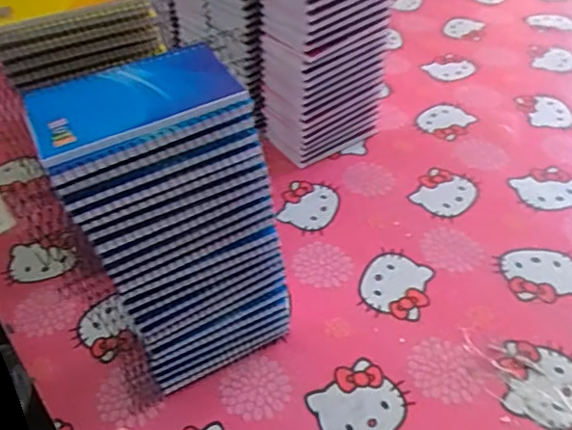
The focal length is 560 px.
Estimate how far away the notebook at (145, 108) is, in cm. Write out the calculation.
Opposite edges: (31, 136), (226, 68)
Actual span ≈ 13.6 cm
Span in the image = sqrt((226 - 31)^2 + (136 - 68)^2) = 207 px
Distance from the camera = focal length * actual span / span in the image = 560 * 13.6 / 207 = 36.8 cm
